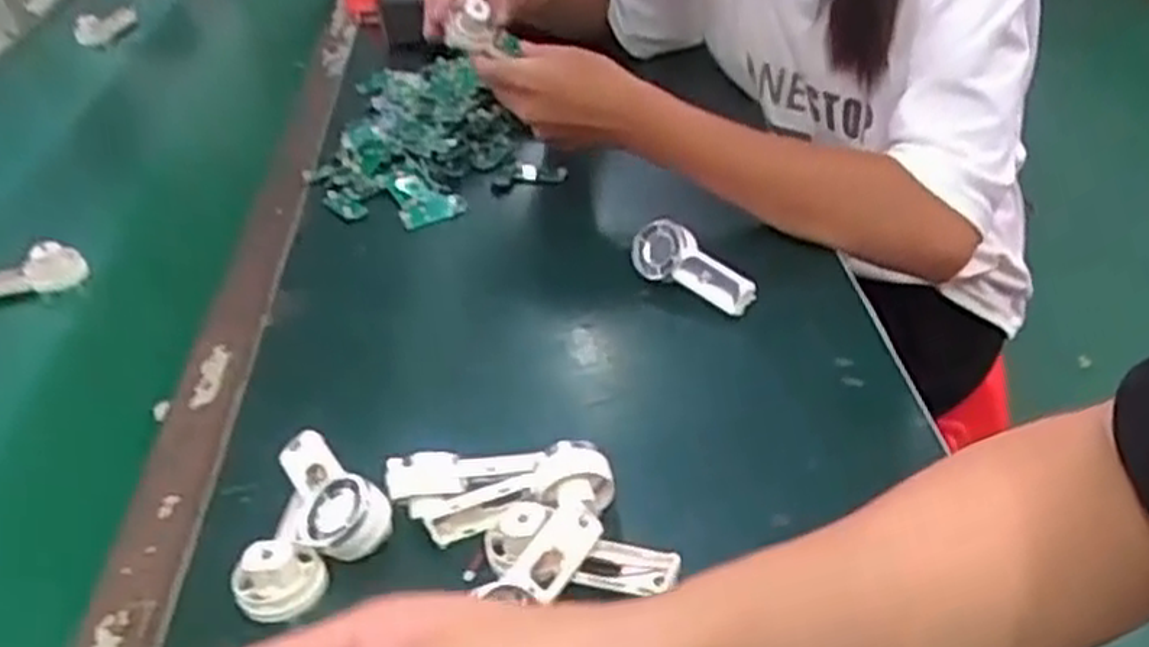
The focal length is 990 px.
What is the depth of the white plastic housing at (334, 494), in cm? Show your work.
Edge pixels: (320, 432), (320, 555)
Physical size ≈ 6.3 cm
Apparent size = 555 − 432 = 123 px
Distance = focal length × physical size / apparent size = 990 × 6.3 / 123 = 50.7 cm
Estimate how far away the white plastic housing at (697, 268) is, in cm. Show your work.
Edge pixels: (633, 237), (755, 298)
Physical size ≈ 9.3 cm
Apparent size = √((755 − 633)² + (298 − 237)²) = 136 px
Distance = focal length × physical size / apparent size = 990 × 9.3 / 136 = 67.7 cm
